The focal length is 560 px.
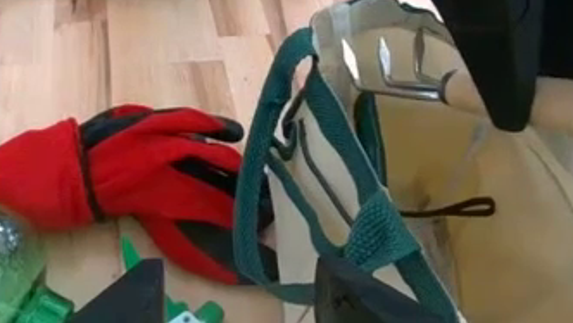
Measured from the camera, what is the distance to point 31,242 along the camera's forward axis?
27.5 cm

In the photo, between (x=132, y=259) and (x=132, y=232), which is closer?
(x=132, y=259)

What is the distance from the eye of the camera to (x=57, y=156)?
0.314 metres

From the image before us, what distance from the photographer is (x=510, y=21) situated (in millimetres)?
183

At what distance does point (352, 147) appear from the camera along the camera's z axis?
22.9 cm

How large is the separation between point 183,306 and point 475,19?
0.666ft

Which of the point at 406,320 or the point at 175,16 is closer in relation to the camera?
the point at 406,320

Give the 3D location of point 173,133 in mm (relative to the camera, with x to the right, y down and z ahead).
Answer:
(-69, -17, 334)

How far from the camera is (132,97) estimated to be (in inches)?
16.51

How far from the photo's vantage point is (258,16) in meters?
0.506

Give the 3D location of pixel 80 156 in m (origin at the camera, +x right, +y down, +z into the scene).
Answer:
(-0.123, -0.003, 0.319)

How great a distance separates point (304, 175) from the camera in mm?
254

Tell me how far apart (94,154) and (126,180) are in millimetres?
28

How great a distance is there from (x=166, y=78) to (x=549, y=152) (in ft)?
0.895

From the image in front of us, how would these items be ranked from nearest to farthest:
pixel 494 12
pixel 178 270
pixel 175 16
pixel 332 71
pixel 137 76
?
1. pixel 494 12
2. pixel 332 71
3. pixel 178 270
4. pixel 137 76
5. pixel 175 16

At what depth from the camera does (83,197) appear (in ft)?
1.034

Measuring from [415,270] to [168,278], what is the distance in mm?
178
